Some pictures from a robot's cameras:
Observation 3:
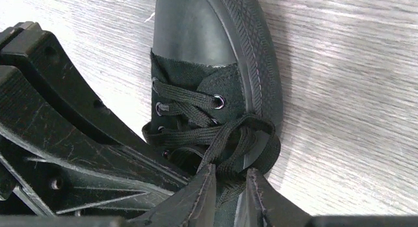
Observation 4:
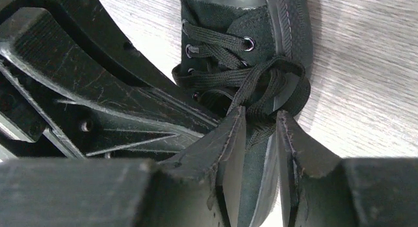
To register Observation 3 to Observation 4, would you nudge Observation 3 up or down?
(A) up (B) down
(A) up
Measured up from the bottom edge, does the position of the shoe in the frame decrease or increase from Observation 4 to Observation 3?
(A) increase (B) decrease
(B) decrease
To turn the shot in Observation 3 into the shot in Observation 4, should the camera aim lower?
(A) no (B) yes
(B) yes
